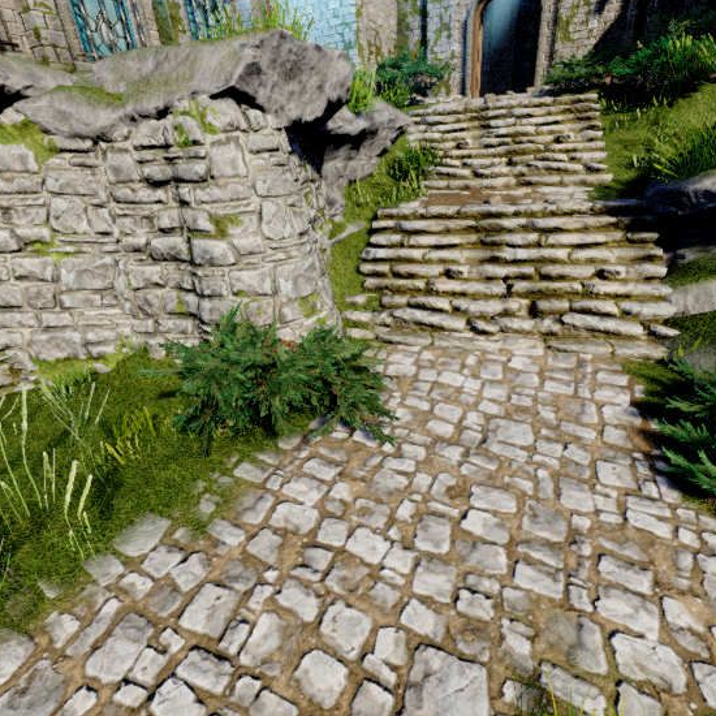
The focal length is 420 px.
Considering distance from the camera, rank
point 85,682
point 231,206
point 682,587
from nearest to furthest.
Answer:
1. point 85,682
2. point 682,587
3. point 231,206

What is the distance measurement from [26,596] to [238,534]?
155 cm

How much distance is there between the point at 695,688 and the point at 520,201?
7.65 m

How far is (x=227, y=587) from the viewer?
3.25m

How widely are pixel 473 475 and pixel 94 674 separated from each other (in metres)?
3.36

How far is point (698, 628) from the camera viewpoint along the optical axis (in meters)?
2.93

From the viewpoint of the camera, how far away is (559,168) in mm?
8580

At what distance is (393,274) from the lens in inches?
291

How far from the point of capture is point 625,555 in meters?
3.44

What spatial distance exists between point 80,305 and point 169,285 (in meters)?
1.39

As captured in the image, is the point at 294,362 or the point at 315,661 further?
the point at 294,362

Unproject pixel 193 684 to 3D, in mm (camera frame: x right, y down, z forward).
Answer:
(-1042, 2065, 2688)

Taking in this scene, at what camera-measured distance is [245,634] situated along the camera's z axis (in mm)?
2947

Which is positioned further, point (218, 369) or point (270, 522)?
point (218, 369)

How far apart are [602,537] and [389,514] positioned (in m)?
1.85

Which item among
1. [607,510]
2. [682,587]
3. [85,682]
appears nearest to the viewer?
[85,682]

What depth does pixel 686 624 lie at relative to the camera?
296 centimetres

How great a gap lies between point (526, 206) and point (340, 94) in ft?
12.1

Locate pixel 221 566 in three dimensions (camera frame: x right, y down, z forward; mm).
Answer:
(-1095, 1683, 3403)

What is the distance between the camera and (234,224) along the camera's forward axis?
204 inches

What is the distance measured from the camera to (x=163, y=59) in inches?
216

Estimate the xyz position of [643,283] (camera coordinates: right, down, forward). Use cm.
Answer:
(438, -115, 629)

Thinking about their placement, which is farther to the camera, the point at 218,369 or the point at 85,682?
the point at 218,369
